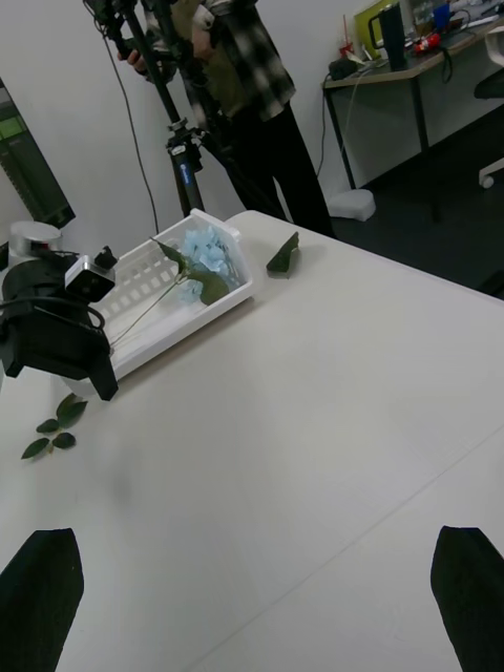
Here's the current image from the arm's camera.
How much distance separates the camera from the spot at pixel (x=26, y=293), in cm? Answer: 46
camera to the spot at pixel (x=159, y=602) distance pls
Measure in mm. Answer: 378
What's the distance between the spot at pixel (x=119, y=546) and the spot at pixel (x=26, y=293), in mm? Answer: 297
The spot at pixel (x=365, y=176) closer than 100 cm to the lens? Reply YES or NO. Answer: NO
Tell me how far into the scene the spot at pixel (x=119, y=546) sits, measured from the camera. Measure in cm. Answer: 44
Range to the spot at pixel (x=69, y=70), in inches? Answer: 73
